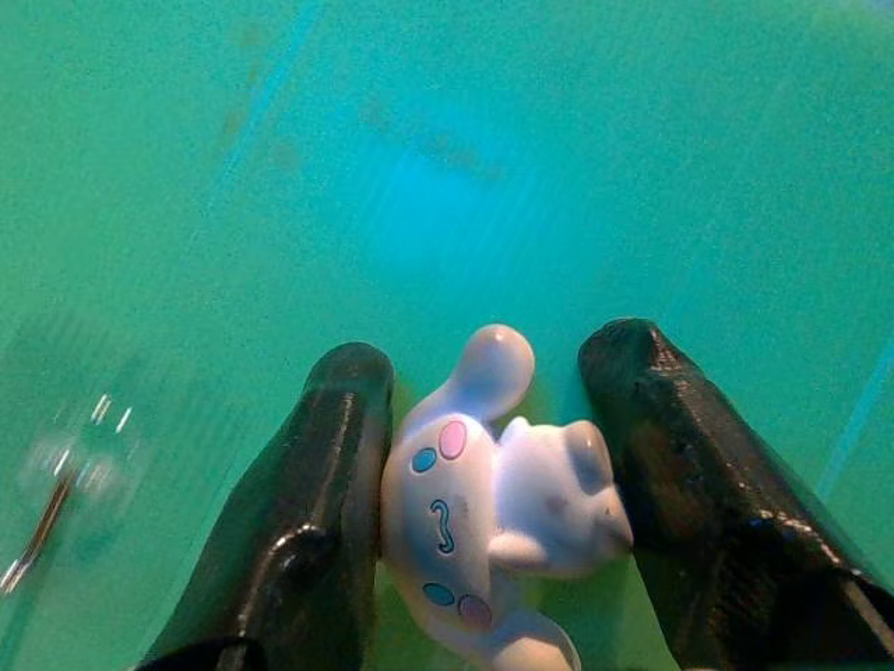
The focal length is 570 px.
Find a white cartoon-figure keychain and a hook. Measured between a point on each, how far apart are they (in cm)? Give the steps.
White cartoon-figure keychain: at (491, 503), depth ≈ 8.0 cm
Hook: at (62, 482), depth ≈ 11.2 cm
Gap across the image ≈ 8.3 cm
Depth gap = 11.2 − 8.0 = 3.2 cm
Straight-line distance = √(gap across the image² + depth gap²) = √(8.3² + 3.2²) = 8.9 cm
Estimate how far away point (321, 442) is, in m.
0.07
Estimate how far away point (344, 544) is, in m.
0.06
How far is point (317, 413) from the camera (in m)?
0.07
